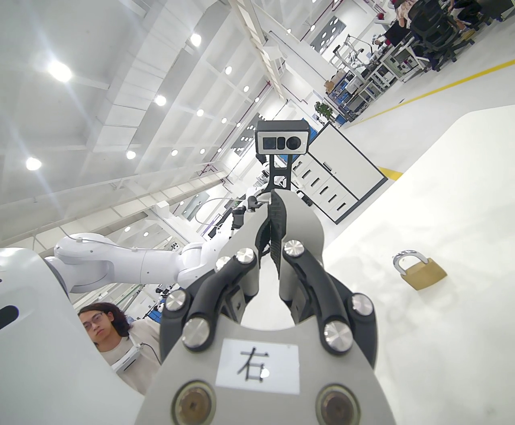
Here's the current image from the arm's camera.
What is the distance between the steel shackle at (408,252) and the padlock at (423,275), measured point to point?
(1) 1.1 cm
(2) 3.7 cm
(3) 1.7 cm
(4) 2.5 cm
(2) 3.7 cm
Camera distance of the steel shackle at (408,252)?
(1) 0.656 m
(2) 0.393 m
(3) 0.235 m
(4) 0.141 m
(3) 0.235 m
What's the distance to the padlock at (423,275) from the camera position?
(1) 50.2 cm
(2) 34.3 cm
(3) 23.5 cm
(3) 23.5 cm
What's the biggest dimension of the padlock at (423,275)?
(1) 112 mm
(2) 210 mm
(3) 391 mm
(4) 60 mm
(4) 60 mm
